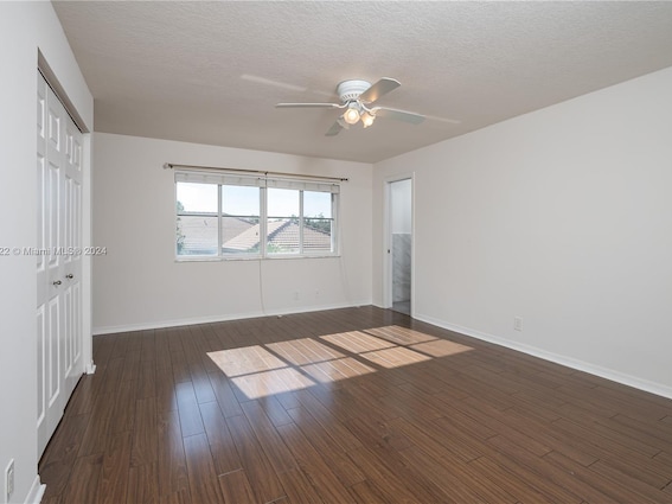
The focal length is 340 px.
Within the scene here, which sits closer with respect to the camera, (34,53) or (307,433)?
(34,53)

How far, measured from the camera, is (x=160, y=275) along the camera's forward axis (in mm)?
4559

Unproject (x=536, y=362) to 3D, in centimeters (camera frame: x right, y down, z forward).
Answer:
(195, 107, 336)

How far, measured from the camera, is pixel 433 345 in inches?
152

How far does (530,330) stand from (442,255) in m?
1.44

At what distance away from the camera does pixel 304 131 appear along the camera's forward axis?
4072mm

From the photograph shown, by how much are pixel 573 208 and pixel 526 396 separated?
1783mm

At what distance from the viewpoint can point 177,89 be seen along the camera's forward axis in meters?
2.97

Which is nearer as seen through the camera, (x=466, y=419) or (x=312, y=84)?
(x=466, y=419)

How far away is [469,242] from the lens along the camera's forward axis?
4.26 m

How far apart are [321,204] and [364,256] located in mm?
1201

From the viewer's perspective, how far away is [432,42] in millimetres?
2253

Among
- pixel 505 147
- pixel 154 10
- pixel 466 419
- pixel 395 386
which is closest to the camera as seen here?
pixel 154 10

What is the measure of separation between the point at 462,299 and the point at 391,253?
1756 millimetres

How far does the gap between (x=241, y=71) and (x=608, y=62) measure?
8.92 feet

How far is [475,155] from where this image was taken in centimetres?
414

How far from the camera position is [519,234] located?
3.68 metres

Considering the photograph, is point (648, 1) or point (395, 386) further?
point (395, 386)

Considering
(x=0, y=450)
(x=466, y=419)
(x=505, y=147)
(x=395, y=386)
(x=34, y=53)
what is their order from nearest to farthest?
(x=0, y=450) < (x=34, y=53) < (x=466, y=419) < (x=395, y=386) < (x=505, y=147)

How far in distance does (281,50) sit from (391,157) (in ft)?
11.3

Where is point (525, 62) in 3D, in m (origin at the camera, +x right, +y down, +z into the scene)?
(1.38, -1.38, 2.52)

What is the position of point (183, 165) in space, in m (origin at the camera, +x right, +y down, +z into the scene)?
(-2.05, -1.16, 4.60)

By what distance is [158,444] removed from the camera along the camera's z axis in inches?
79.0
